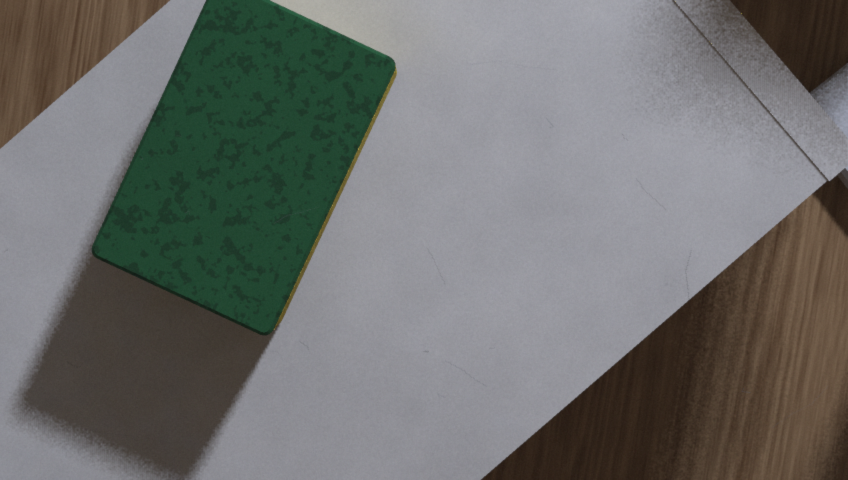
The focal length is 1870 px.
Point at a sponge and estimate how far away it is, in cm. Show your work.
Position in the image: (245, 160)
Opposite edges: (180, 297), (310, 19)
Size in pixels = √((310 - 180)² + (297 - 19)²) = 307 px
Actual size ≈ 8.6 cm
Distance = focal length · actual size / size in pixels = 1870 · 8.6 / 307 = 52.4 cm
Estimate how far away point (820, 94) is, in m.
0.74
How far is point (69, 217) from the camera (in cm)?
56.3
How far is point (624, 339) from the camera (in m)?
0.56
